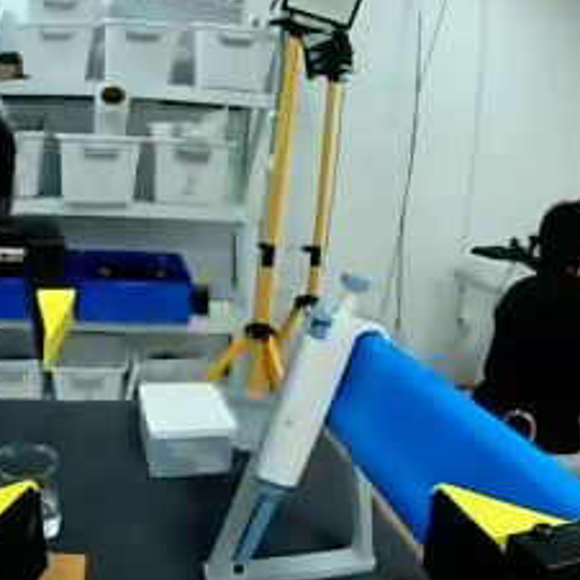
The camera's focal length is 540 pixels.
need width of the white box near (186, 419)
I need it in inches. Maybe 4.2 inches.
